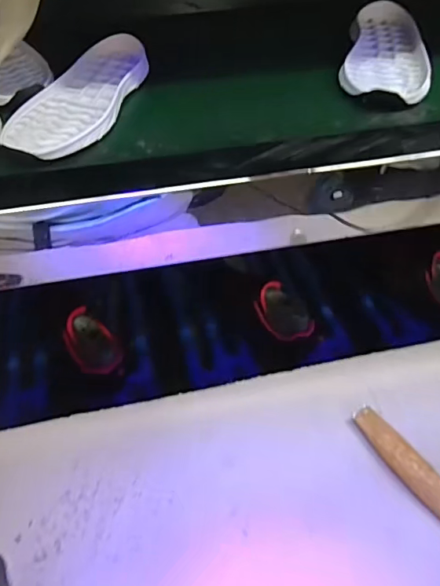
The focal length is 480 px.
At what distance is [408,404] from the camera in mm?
600

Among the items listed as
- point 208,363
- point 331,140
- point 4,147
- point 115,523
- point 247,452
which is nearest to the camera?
point 4,147

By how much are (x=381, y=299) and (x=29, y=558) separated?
0.551m

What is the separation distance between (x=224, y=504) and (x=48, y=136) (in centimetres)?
39.2

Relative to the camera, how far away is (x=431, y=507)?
1.810ft

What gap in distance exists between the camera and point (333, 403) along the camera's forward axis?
1.976 feet

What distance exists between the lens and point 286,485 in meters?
0.551

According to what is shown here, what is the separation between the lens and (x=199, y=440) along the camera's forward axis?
558 mm

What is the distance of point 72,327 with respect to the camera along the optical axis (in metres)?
0.600

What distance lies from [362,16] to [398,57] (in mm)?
99

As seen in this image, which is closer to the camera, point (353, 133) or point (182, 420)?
point (353, 133)

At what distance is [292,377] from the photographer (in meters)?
0.623

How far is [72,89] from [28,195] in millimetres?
158

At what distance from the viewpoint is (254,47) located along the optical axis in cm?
58.0

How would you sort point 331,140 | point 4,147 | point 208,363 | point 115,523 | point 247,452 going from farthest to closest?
point 208,363 > point 247,452 > point 115,523 > point 331,140 > point 4,147

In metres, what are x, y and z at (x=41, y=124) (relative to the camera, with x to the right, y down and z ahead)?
(-0.160, -0.151, 0.391)

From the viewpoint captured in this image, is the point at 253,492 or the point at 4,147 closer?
the point at 4,147

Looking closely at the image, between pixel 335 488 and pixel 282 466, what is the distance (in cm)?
5.1

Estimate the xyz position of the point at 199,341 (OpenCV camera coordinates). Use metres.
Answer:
(-0.034, 0.057, 0.699)

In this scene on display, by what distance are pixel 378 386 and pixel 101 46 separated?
48.5 cm

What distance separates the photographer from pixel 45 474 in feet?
1.714

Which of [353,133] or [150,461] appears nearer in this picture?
[353,133]

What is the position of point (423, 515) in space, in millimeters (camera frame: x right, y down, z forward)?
(180, 194, 546)
